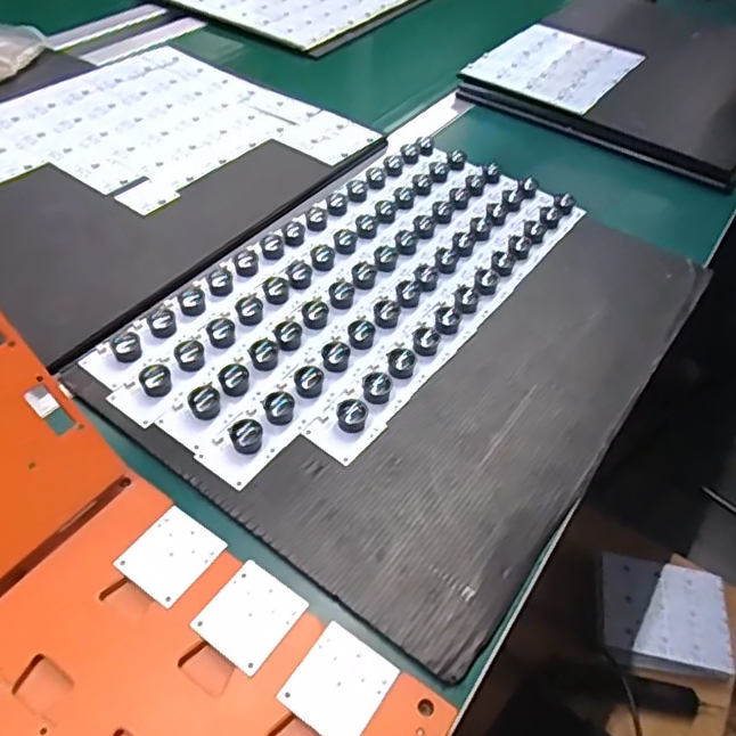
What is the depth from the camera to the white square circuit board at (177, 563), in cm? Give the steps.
Opposite edges: (198, 522), (138, 587)
True span parallel to the image plane ≈ 5.1 cm
Apparent span = sqrt((198 - 138)^2 + (587 - 522)^2) = 88 px
Focal length ≈ 650 px
Depth = focal length * true span / apparent span = 650 * 5.1 / 88 = 37.7 cm
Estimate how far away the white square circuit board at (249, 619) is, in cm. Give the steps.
Opposite edges: (277, 579), (218, 652)
True span parallel to the image plane ≈ 5.1 cm
Apparent span = sqrt((277 - 218)^2 + (652 - 579)^2) = 94 px
Depth = focal length * true span / apparent span = 650 * 5.1 / 94 = 35.3 cm
